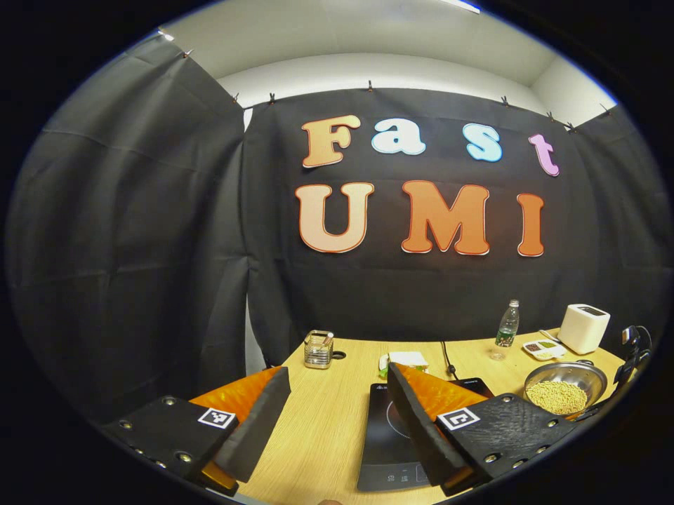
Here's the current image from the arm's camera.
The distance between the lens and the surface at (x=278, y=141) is one hundred eight centimetres.
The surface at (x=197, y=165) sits seventy-six centimetres from the camera.
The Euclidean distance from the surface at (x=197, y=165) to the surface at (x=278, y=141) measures fifty centimetres.
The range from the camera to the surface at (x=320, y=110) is one hundred four centimetres.
